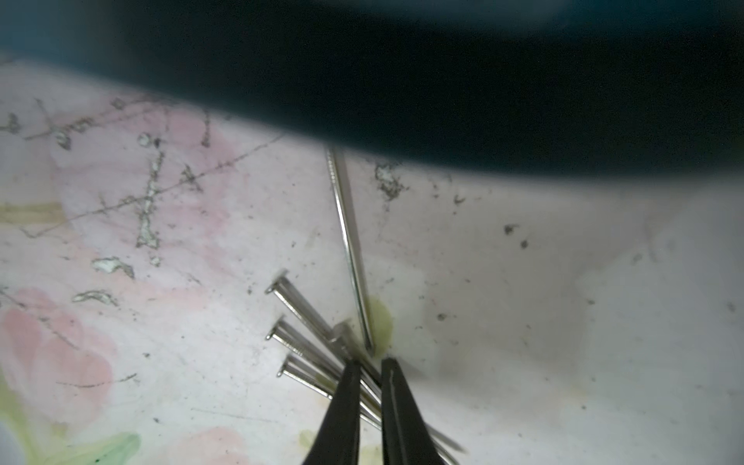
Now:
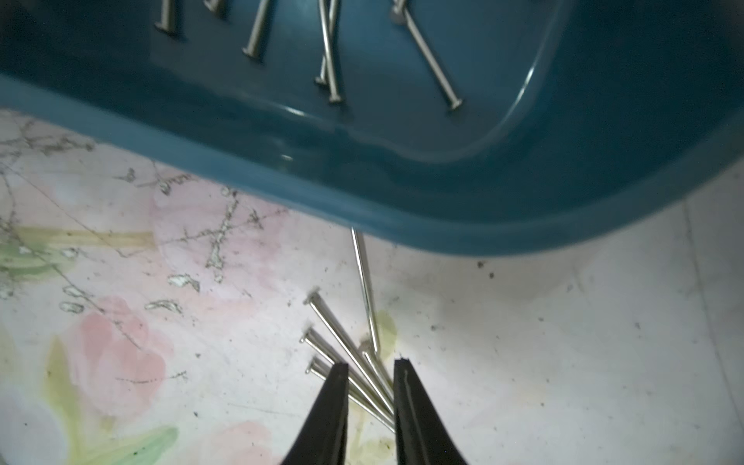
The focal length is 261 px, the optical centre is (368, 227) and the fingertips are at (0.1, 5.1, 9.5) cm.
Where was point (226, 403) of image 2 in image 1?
[189, 409]
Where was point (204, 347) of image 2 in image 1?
[153, 345]
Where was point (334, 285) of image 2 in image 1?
[305, 265]
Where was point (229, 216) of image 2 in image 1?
[155, 176]
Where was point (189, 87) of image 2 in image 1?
out of view
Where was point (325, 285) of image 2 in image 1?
[294, 265]
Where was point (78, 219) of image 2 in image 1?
out of view
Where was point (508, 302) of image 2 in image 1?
[546, 280]
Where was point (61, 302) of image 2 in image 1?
out of view
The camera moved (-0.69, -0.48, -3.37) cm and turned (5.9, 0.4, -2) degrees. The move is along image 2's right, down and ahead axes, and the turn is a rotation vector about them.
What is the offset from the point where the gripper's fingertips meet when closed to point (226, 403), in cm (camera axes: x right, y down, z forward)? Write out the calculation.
In image 1: (189, 409)
Lens distortion: small
Without the rotation = (189, 409) rotated by (-5.9, -0.4, 2) degrees = (164, 446)
Disparity in x = 164 - 226 = -62 px
Pixels from centre = 164 - 368 = -204 px
Depth = (focal length · move right - pixels from centre · move ahead) / disparity = (261 · (-0.69) - (-204) · (-3.37)) / (-62) = (-180.09 - 687.48) / (-62) = -867.57 / (-62) = 14.0 cm
Right of the camera ≈ -7.7 cm
Down from the camera ≈ 8.9 cm
Offset = (right, down, depth) - fingertips = (-7.7, 8.9, 14.0) - (0.1, 5.1, 9.5) = (-7.8, 3.8, 4.5) cm
Would closing now pinch that exact spot? no
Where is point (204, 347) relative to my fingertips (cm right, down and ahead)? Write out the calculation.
In image 1: (153, 345)
Lens distortion: small
Without the rotation = (153, 345) rotated by (-5.9, -0.4, 2) degrees = (134, 372)
Disparity in x = 134 - 204 = -70 px
Pixels from centre = 134 - 368 = -234 px
Depth = (focal length · move right - pixels from centre · move ahead) / disparity = (261 · (-0.69) - (-234) · (-3.37)) / (-70) = (-180.09 - 788.58) / (-70) = -968.67 / (-70) = 13.8 cm
Right of the camera ≈ -8.7 cm
Down from the camera ≈ 5.9 cm
Offset = (right, down, depth) - fingertips = (-8.7, 5.9, 13.8) - (0.1, 5.1, 9.5) = (-8.8, 0.8, 4.3) cm
Would closing now pinch that exact spot? no
